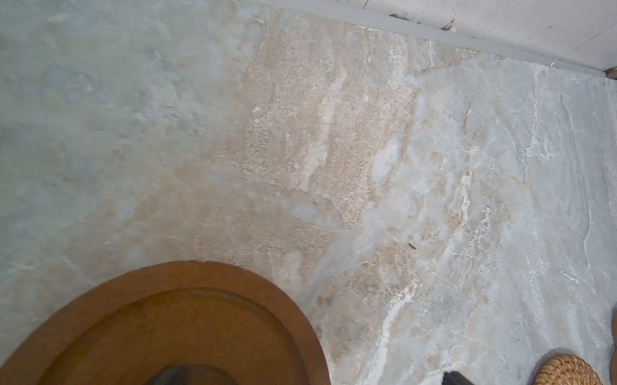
range delta pixel (254,241) minus pixel (229,373) (cm): 2.5
pixel (213,0) depth (cm): 14.9
pixel (229,373) to pixel (48,174) dist (cm): 9.3
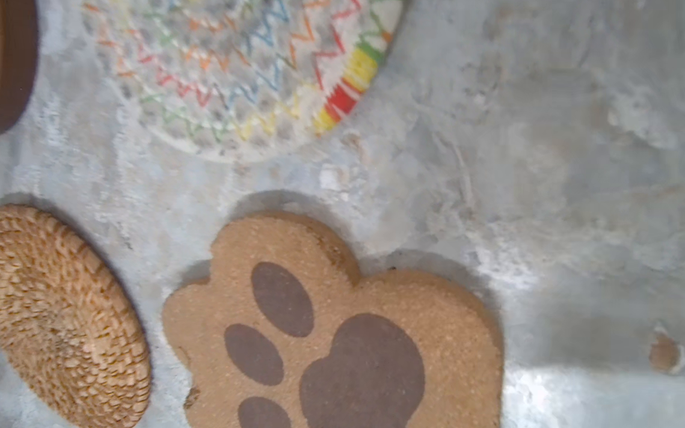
range delta pixel (420,371) minus pixel (587,247) (cm): 2.3
pixel (643,243) depth (cm): 8.5
pixel (587,247) to pixel (635,357) dist (cm): 2.9
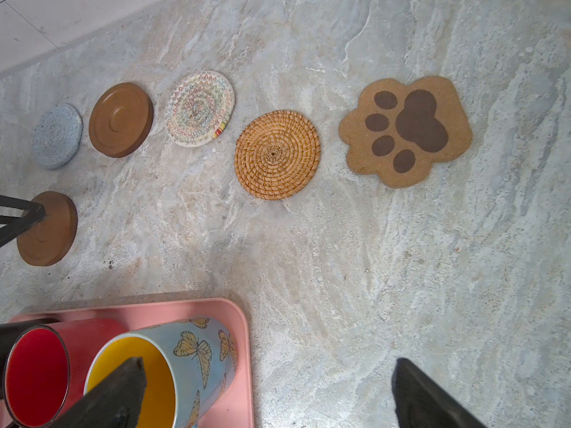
pixel (501,275) depth (cm): 25.1
pixel (551,301) to pixel (490,232) dist (cm): 6.8
